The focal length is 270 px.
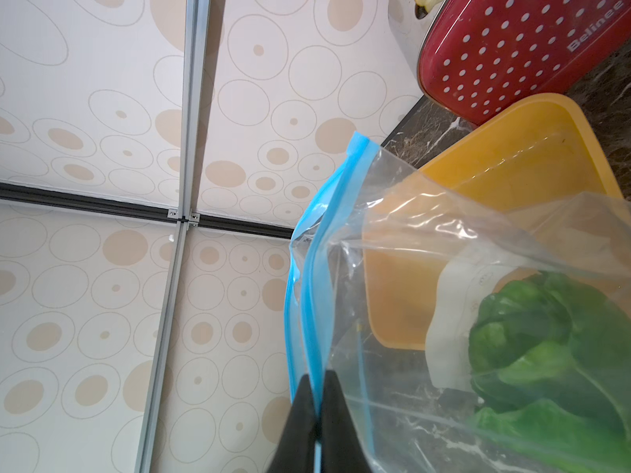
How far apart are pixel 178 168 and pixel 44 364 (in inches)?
19.98

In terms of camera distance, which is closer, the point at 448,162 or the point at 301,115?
the point at 448,162

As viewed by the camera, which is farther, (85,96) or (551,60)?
(85,96)

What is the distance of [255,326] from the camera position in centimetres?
83.1

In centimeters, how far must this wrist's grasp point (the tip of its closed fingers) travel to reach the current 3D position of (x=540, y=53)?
37.5

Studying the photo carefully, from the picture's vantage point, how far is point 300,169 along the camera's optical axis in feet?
2.417

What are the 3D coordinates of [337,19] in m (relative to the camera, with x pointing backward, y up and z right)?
(-0.441, 0.339, 0.038)

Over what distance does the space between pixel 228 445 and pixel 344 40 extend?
0.891 meters

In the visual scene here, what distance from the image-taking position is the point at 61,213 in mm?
733

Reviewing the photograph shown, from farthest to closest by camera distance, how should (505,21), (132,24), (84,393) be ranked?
1. (84,393)
2. (132,24)
3. (505,21)

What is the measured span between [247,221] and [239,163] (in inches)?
10.76

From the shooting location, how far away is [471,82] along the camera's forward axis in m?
0.298

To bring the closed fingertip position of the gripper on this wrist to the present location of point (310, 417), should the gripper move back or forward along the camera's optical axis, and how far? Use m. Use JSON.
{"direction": "back", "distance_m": 0.025}

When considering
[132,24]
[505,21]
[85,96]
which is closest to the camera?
[505,21]

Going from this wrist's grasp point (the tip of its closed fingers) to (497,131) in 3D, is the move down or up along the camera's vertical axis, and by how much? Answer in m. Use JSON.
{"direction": "up", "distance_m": 0.174}

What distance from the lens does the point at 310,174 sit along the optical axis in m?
0.760

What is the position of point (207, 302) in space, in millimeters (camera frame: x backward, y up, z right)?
(-797, -184, -323)

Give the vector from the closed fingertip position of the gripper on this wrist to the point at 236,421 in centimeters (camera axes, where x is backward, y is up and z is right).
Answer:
(-61.2, -40.7, -21.2)

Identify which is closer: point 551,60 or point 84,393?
point 551,60

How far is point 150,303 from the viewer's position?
73.3 cm

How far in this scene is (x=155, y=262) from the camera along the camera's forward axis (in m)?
0.780

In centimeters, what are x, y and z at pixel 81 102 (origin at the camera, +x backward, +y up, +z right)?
(-52.2, 24.6, -46.0)

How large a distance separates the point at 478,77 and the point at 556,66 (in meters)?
0.085

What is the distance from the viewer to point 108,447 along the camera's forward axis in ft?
1.922

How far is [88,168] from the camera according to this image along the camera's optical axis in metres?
0.665

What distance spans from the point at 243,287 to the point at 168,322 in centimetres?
22.9

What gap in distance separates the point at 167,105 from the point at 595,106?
26.52 inches
